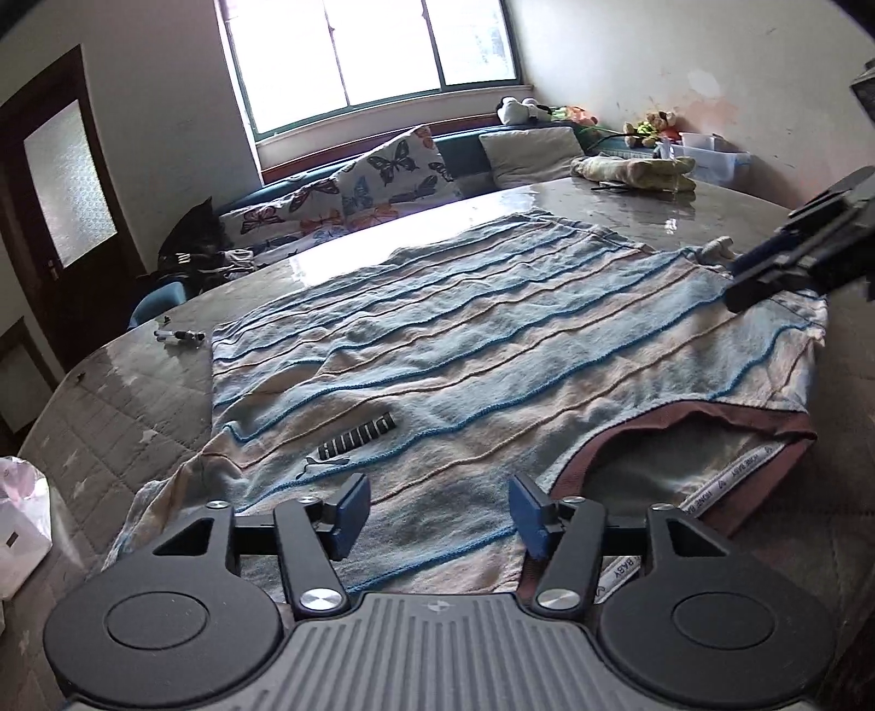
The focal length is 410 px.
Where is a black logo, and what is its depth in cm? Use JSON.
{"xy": [356, 432], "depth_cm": 21.7}
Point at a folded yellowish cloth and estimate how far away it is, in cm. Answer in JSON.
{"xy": [635, 170], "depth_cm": 51.4}
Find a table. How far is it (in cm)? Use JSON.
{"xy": [137, 416], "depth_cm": 29.8}
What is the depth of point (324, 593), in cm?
6.3
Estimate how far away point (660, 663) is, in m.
0.041
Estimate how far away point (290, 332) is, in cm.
34.6
